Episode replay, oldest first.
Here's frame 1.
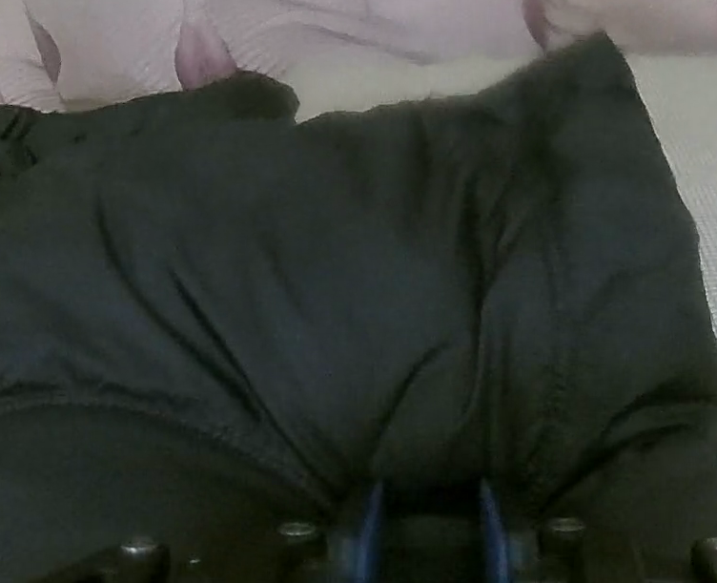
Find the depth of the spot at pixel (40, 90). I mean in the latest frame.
591 mm
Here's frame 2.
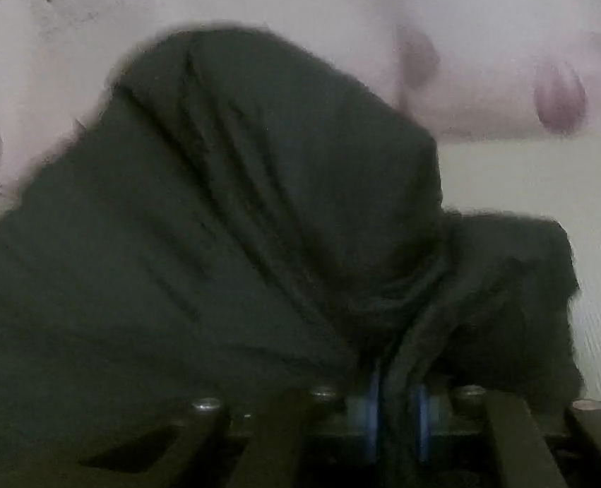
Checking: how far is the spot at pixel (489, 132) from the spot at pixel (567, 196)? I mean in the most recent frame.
143 mm
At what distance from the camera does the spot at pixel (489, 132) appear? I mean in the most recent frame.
497 mm
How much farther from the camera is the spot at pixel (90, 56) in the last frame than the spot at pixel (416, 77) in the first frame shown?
76 mm
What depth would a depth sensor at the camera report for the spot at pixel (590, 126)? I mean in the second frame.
467 mm
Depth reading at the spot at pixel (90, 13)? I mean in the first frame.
523 mm
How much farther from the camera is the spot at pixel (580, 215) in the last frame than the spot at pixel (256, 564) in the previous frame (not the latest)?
269 mm
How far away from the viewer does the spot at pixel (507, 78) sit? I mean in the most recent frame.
462 mm
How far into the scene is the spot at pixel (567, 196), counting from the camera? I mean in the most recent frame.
377 mm
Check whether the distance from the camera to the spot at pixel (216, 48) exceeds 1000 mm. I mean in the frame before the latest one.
no
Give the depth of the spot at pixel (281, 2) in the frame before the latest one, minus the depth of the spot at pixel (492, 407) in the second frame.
427 mm
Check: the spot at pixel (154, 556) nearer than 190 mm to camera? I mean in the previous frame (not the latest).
yes
